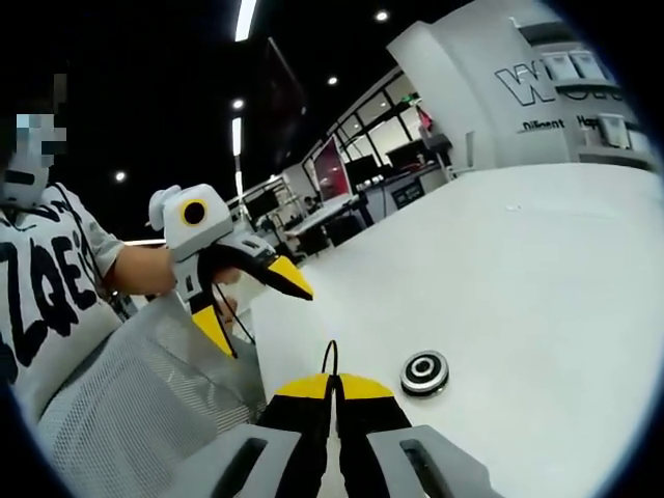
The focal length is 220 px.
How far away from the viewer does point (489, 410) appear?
0.346 feet

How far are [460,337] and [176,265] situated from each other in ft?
0.998

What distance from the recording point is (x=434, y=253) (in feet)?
1.219

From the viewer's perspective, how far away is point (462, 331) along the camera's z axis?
0.631 feet

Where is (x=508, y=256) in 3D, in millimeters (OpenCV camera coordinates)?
(255, -11, 247)

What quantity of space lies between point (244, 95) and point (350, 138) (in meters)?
2.487

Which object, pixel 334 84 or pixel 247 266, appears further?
pixel 334 84

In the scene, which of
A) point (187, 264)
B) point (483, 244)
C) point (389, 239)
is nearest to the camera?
point (187, 264)

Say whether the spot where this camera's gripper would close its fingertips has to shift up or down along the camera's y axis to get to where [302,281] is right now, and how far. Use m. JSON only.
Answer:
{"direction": "up", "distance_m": 0.047}

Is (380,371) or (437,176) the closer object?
(380,371)

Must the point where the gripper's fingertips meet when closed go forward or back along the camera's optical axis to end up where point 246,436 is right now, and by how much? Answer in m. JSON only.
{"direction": "back", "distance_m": 0.079}

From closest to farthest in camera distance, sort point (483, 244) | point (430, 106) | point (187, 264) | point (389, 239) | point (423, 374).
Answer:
point (423, 374) → point (187, 264) → point (483, 244) → point (389, 239) → point (430, 106)

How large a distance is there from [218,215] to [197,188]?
0.126 ft

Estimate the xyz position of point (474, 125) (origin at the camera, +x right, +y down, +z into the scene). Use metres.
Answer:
(1.307, -1.303, 1.428)

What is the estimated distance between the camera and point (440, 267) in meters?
0.322

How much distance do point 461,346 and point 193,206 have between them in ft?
0.984

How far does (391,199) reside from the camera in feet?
6.434

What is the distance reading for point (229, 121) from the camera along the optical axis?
7.505 ft

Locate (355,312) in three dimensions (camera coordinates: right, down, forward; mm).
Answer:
(31, 72, 322)

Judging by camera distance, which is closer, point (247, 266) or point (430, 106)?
point (247, 266)

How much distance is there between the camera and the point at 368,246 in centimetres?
57.5

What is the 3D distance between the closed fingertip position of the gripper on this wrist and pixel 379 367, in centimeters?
10.2

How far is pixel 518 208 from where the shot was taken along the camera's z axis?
13.89 inches

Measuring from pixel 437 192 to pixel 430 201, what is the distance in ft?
0.514

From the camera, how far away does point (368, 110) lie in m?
3.170

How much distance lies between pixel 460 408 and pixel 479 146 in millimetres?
2222

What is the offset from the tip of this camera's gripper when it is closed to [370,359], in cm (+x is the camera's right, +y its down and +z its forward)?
(3.5, 4.2, 9.6)
